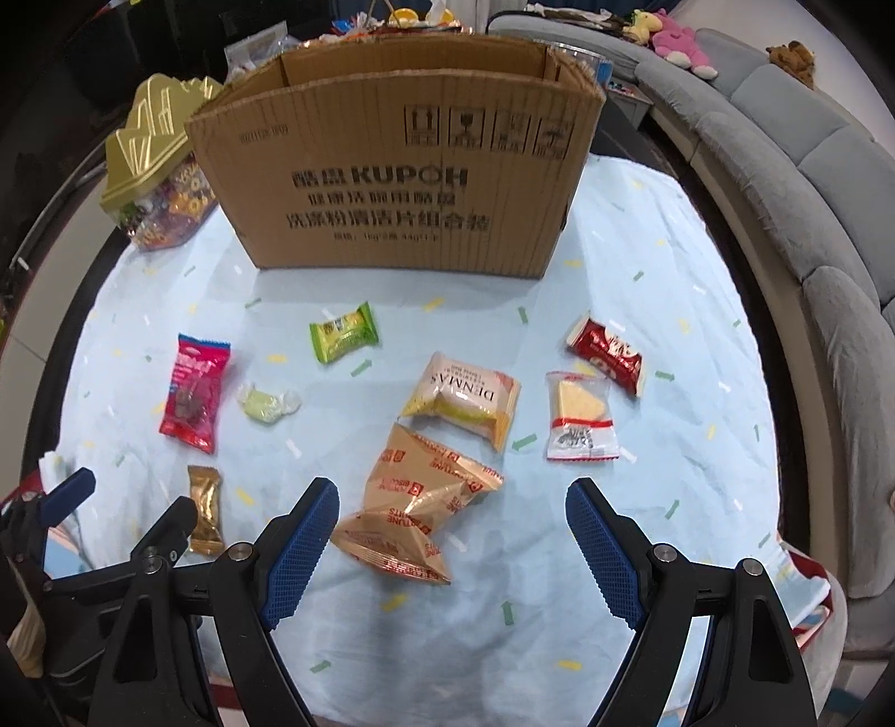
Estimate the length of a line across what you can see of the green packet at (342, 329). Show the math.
Real span: about 2.4 cm
Edges: (337, 317), (351, 352)
Apparent span = sqrt((351 - 337)^2 + (352 - 317)^2) = 38 px
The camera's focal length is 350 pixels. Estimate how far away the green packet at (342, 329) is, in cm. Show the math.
Distance from the camera = focal length * real span / apparent span = 350 * 2.4 / 38 = 22.1 cm
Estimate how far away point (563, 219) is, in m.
0.18
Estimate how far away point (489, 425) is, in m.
0.18
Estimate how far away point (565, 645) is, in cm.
14.9
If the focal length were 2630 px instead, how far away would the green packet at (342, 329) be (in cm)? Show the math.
Distance from the camera = focal length * real span / apparent span = 2630 * 2.4 / 38 = 166.1 cm
